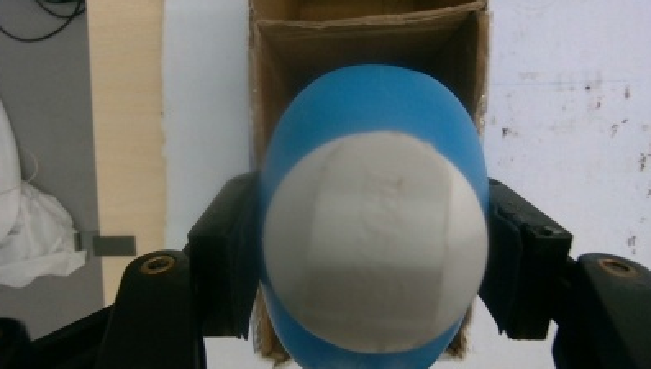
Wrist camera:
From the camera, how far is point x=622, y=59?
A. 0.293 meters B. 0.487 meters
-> A
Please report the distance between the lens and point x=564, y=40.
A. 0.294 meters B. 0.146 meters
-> A
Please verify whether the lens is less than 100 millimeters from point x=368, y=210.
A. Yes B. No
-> A
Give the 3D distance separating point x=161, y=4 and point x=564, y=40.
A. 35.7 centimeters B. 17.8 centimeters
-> A
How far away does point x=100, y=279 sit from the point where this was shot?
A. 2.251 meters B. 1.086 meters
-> B
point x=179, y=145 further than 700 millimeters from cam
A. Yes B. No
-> B
